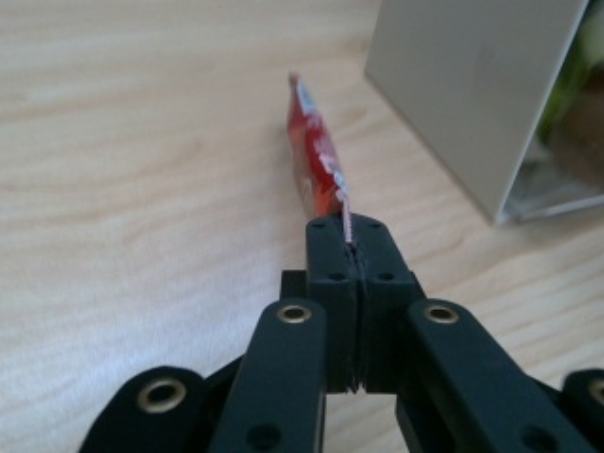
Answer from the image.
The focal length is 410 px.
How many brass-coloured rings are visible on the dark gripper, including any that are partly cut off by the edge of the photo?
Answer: Four rings
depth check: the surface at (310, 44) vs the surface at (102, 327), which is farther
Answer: the surface at (310, 44)
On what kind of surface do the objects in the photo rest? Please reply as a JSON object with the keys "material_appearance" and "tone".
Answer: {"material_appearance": "wood grain", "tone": "light"}
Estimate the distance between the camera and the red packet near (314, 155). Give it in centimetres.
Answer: 14.9 cm
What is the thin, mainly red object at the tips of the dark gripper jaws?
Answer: It is a small, glossy packet seen nearly edge-on.
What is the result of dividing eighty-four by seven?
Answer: Eighty-four divided by seven is twelve.
